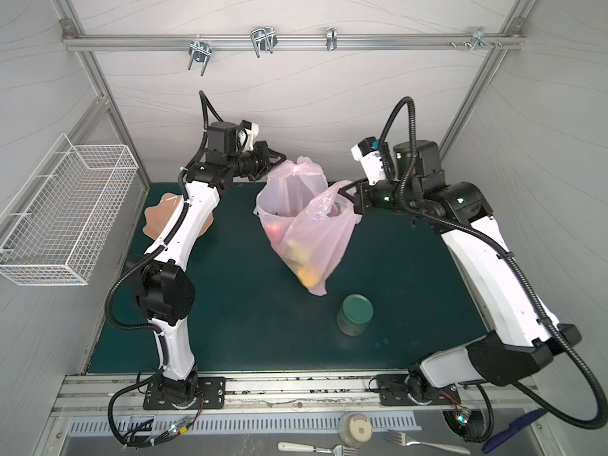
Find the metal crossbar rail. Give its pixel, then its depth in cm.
(462, 40), 81.7 cm
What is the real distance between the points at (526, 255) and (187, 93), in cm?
110.6
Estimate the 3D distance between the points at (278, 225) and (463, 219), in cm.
48.9
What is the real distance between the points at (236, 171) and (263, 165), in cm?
6.5
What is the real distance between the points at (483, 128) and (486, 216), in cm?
67.6
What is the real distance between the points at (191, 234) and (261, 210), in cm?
27.5
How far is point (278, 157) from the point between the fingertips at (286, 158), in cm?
2.3
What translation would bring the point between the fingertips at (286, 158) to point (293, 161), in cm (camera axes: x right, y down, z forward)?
1.8, 1.3, -3.0
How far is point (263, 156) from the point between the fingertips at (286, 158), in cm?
10.1
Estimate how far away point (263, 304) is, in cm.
90.9
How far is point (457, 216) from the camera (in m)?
0.43
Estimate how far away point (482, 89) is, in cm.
94.1
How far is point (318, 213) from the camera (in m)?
0.71
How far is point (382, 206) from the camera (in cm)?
57.7
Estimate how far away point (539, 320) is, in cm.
40.2
